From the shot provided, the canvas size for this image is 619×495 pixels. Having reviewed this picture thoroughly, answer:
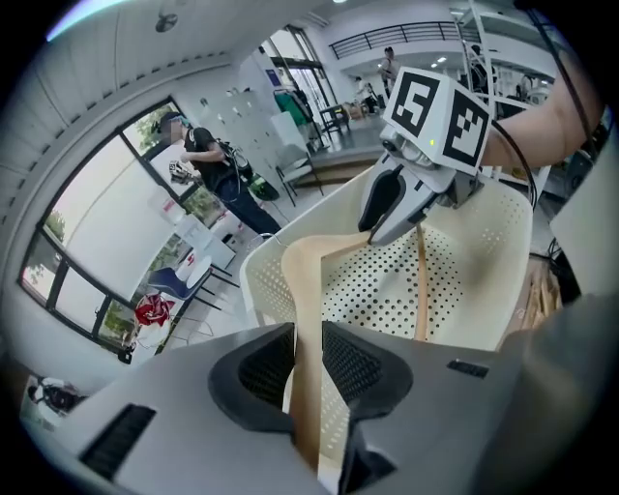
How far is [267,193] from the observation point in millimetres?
1415

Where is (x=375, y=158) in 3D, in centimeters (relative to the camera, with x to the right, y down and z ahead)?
(97.1, -131.3, 178.3)

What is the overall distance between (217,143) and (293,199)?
5.065ft

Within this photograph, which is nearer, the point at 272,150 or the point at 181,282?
the point at 181,282

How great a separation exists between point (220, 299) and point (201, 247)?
0.684 meters

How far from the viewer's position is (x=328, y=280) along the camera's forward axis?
283 millimetres

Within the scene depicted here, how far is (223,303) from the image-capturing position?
60.63 inches

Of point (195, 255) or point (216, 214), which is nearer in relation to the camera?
point (195, 255)

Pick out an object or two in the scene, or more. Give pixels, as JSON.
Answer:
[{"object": "hanger", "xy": [308, 289]}]

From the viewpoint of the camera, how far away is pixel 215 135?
1.534m

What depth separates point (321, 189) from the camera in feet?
7.324

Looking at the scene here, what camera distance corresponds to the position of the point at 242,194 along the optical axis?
3.892 feet

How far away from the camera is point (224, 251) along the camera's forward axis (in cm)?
188.3

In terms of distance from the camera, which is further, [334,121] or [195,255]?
[334,121]

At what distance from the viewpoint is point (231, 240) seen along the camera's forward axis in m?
1.989

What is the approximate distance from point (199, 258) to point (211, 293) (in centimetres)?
47.1

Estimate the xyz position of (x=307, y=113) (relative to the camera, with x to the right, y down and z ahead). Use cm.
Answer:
(-1.2, -282.5, 238.5)

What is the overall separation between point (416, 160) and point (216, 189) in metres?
1.374
